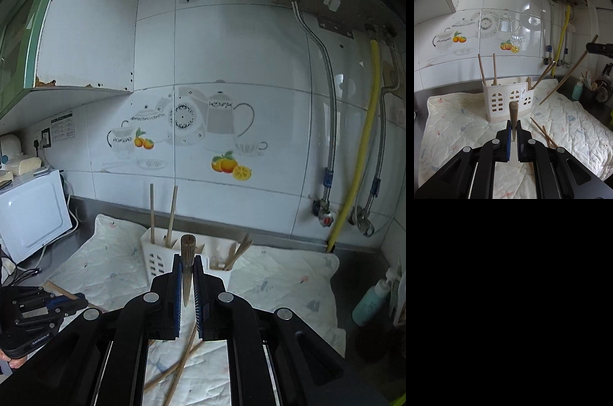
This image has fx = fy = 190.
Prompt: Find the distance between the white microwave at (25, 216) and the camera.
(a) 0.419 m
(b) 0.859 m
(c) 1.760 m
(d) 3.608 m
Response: a

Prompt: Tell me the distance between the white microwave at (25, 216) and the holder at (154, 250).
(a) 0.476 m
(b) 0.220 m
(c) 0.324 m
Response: a

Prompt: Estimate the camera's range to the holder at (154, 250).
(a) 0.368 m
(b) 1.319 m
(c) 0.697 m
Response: a

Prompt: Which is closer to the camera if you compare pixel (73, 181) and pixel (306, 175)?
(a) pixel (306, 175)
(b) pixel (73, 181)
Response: a

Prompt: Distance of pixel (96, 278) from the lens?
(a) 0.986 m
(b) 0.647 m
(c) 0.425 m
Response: c

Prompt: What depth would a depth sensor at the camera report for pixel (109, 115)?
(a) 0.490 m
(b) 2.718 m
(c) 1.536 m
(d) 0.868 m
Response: a

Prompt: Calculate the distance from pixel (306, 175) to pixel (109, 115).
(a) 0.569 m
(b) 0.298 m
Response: a

